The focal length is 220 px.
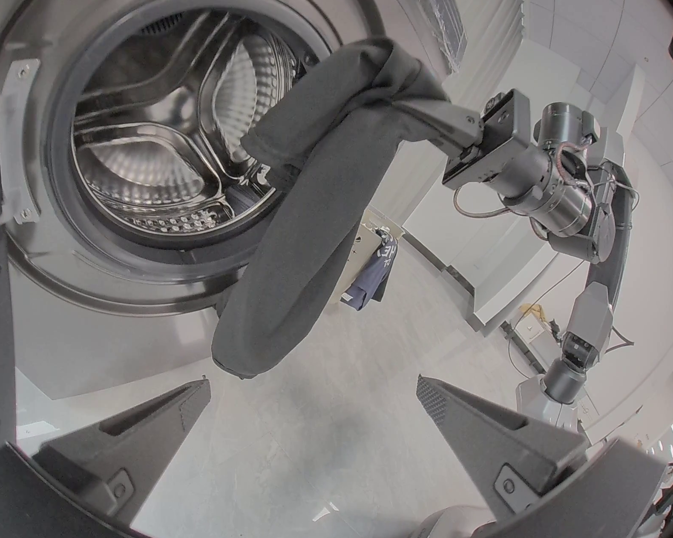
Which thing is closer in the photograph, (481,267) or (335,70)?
(335,70)

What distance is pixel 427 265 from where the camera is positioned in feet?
7.500

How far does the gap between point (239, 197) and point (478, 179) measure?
0.460 metres

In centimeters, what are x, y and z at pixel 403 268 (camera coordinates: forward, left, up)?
(182.4, -55.9, 0.6)

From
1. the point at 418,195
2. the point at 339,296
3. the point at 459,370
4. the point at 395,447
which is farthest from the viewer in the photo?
the point at 418,195

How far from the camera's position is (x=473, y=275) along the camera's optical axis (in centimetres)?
231.4

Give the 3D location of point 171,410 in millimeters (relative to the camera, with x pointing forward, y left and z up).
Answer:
(58, 59, -52)

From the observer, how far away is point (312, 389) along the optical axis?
0.583 m

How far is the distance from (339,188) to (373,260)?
0.567m

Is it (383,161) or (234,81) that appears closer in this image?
(383,161)

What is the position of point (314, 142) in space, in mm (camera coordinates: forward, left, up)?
(173, 17, 108)

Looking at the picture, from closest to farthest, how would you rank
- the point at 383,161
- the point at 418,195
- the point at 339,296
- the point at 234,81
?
the point at 383,161 < the point at 234,81 < the point at 339,296 < the point at 418,195

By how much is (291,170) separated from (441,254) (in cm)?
243.7

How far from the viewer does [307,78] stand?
130 millimetres

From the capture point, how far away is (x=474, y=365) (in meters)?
1.301

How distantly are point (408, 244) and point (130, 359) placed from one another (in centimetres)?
246.7

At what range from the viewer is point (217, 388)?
0.435 m

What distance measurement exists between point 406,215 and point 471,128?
230.7cm

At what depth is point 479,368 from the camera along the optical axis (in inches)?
51.84

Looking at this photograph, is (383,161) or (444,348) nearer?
(383,161)

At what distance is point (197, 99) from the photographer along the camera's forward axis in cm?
31.7

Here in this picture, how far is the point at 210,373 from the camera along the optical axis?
45.2 centimetres

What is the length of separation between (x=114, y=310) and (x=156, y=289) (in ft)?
0.211
